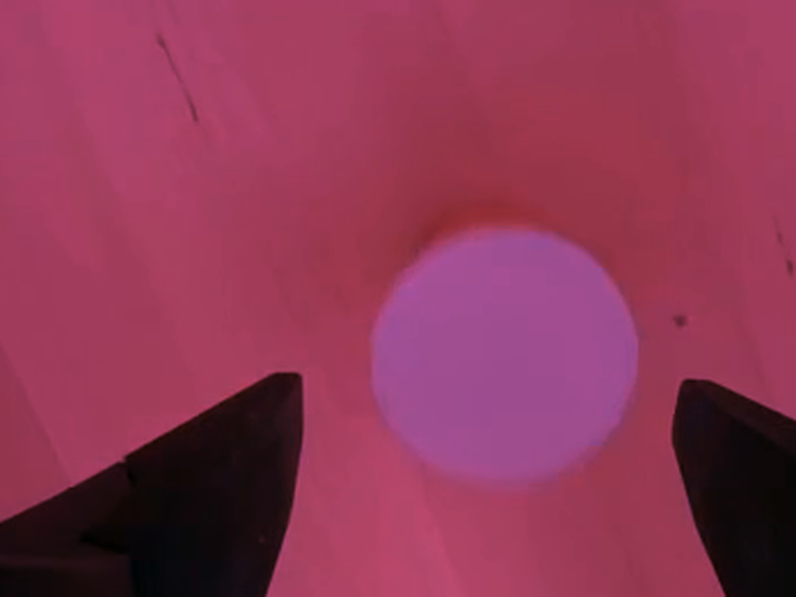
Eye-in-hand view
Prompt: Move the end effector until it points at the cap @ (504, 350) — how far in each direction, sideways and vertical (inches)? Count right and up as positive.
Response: (0.1, 0.2)

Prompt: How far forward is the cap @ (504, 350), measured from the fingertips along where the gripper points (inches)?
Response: 0.5

